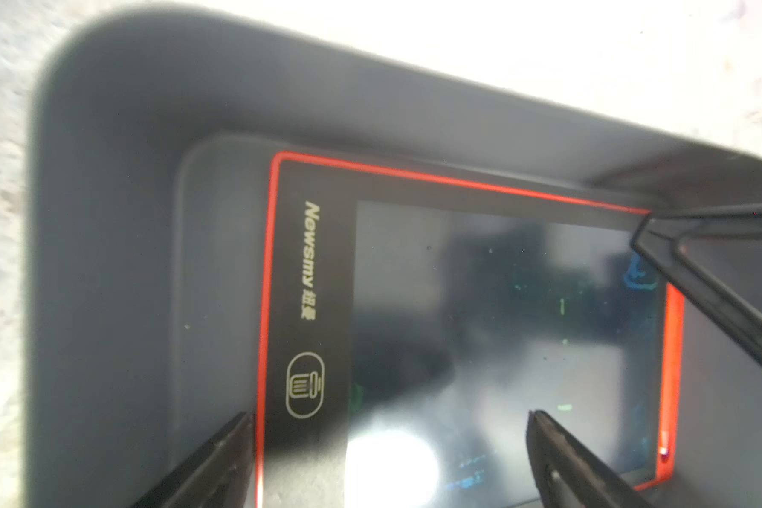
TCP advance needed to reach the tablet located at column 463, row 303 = 50 millimeters
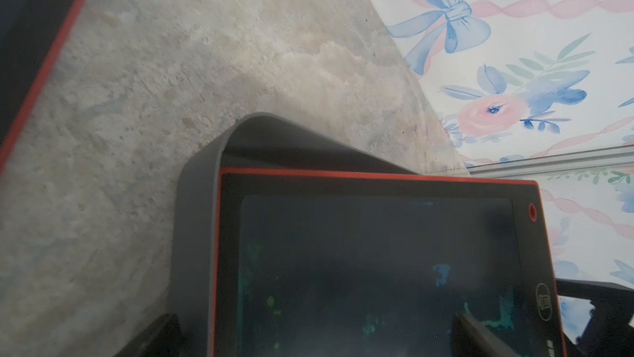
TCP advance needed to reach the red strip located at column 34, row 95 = 27 millimeters
